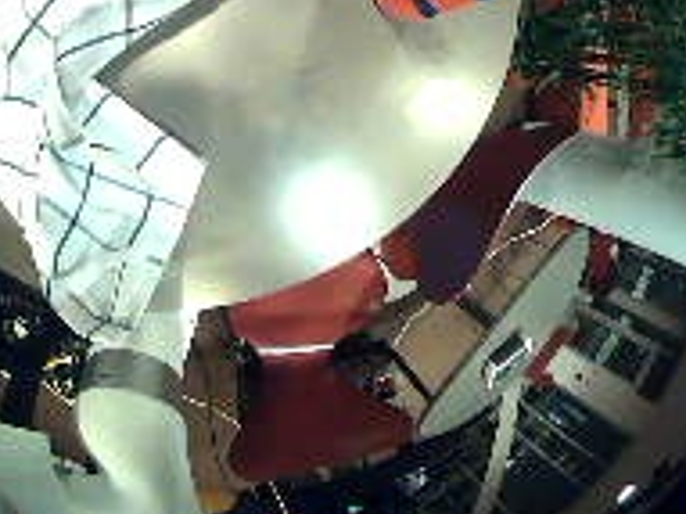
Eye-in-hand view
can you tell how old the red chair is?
No, the chair's age can't be told from a photo.
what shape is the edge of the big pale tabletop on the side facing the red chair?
It's a smooth curve, like part of a circle.
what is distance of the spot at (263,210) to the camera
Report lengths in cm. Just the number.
24.2
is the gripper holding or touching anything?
Looks like the white checked cloth
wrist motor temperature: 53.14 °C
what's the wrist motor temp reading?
53.14 °C
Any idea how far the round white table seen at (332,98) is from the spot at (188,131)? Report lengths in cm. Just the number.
13.0
